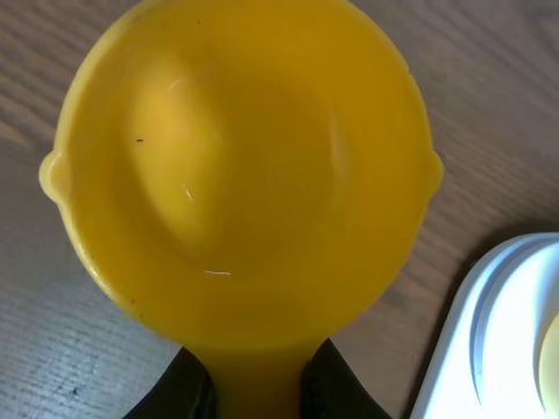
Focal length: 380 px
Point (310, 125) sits 90 millimetres from the camera.
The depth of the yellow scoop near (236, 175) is 90 millimetres.
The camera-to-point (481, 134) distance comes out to 272 millimetres.
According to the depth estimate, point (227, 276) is 90 millimetres from the camera.
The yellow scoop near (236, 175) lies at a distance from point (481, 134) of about 242 millimetres.
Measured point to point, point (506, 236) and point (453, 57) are 132 millimetres apart.
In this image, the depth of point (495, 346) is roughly 217 millimetres.
